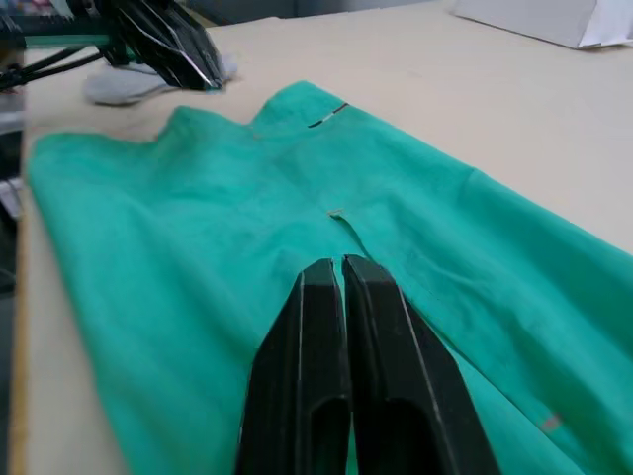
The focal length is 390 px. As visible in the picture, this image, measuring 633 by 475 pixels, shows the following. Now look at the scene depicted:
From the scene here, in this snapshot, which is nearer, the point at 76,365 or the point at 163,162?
the point at 76,365

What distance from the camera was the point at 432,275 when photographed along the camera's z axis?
179 millimetres

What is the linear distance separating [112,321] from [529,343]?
16.3cm

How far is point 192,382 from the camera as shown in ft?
0.447

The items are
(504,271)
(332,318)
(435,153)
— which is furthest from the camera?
(435,153)

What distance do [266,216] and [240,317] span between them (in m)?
0.081

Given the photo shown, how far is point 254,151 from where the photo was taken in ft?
0.916

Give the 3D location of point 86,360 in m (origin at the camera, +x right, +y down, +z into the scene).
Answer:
(-0.094, 0.052, 0.157)

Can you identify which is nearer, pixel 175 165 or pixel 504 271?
pixel 504 271

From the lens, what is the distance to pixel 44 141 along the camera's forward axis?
11.44 inches

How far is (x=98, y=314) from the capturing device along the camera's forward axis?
0.524ft

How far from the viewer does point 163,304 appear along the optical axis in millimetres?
164

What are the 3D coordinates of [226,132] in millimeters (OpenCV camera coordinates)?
(-69, -77, 295)

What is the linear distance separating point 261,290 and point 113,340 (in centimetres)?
6.1

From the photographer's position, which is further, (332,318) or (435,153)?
(435,153)

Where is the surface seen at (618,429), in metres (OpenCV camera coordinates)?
(0.091, 0.059, 0.117)

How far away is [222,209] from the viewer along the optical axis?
0.744ft

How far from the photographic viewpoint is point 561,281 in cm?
16.9

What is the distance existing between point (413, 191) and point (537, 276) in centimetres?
8.1

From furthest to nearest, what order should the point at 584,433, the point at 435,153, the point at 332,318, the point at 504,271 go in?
the point at 435,153, the point at 504,271, the point at 584,433, the point at 332,318

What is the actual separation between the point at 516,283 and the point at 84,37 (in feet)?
0.876

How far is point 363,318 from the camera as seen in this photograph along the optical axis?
69 mm

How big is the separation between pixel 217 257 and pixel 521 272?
0.142 meters
